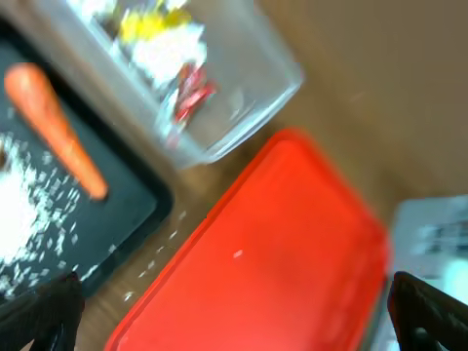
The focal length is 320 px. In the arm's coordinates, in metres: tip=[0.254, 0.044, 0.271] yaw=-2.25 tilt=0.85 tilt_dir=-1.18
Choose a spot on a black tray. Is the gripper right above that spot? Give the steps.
Black tray: pixel (136, 211)
Spot straight below the gripper: (110, 267)
Offset right in the picture ≈ 0.023 m
Offset up in the picture ≈ 0.062 m
Picture right, in the arm's axes = (cos(yaw), sin(yaw)) = (cos(-2.25), sin(-2.25)) = (-0.628, -0.778)
Picture up, in the arm's axes = (-sin(yaw), cos(yaw)) = (0.778, -0.628)
Move = offset right · picture right + offset up · picture up = 0.023 · (-0.628, -0.778) + 0.062 · (0.778, -0.628) = (0.034, -0.057) m
New position = tip + move = (0.254, 0.044) + (0.034, -0.057) = (0.288, -0.013) m
Distance to move = √(0.034² + (-0.057)²) = 0.066 m
Lined up (within 0.02 m)? 0.066 ≥ 0.02, so no
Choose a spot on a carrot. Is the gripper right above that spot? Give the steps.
Carrot: pixel (54, 127)
Spot straight below the gripper: (110, 267)
Offset right in the picture ≈ -0.070 m
Offset up in the picture ≈ 0.134 m
Picture right, in the arm's axes = (cos(yaw), sin(yaw)) = (cos(-2.25), sin(-2.25)) = (-0.628, -0.778)
Picture up, in the arm's axes = (-sin(yaw), cos(yaw)) = (0.778, -0.628)
Move = offset right · picture right + offset up · picture up = -0.070 · (-0.628, -0.778) + 0.134 · (0.778, -0.628) = (0.148, -0.030) m
New position = tip + move = (0.254, 0.044) + (0.148, -0.030) = (0.402, 0.014) m
Distance to move = √(0.148² + (-0.030)²) = 0.151 m
Lined up (within 0.02 m)? 0.151 ≥ 0.02, so no
